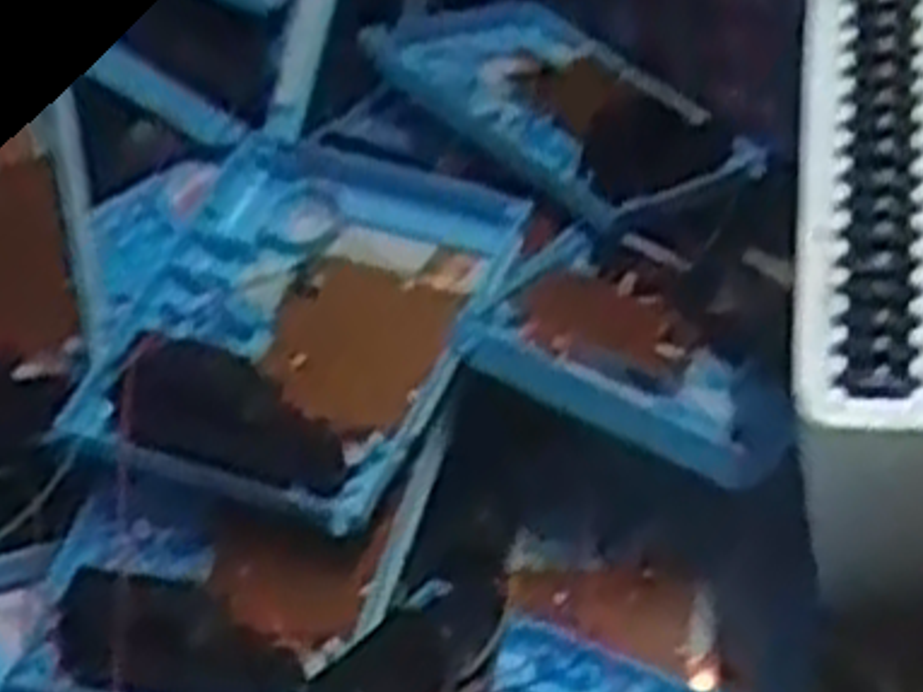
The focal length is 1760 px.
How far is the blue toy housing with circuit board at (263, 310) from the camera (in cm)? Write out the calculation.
Endpoints: (104, 250), (459, 367)
Actual size ≈ 15.1 cm
Size in the image = sqrt((459 - 104)^2 + (367 - 250)^2) = 374 px
Distance from the camera = focal length * actual size / size in the image = 1760 * 15.1 / 374 = 71.1 cm
